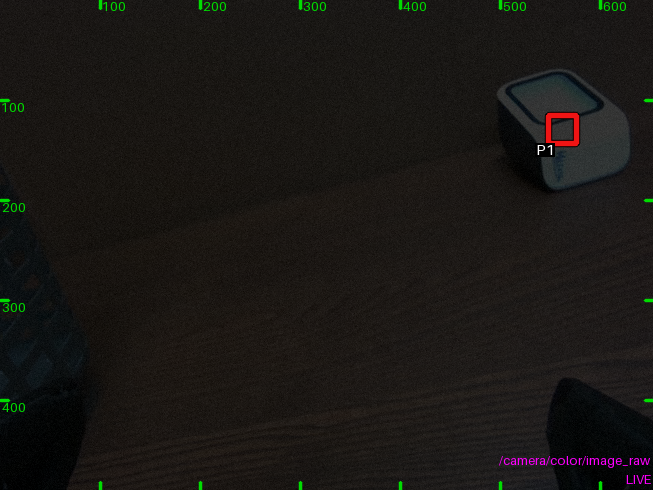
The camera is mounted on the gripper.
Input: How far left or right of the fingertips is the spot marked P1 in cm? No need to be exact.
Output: Right by 25 centimeters
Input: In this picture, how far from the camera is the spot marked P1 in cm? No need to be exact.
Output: Approx. 43 centimeters
